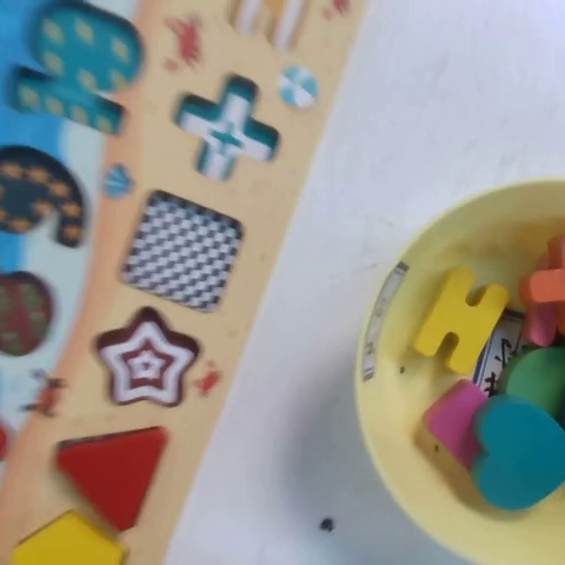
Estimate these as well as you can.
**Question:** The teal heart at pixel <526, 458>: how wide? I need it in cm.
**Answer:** approx. 3.4 cm

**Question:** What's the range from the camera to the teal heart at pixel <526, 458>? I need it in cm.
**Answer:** approx. 23.2 cm

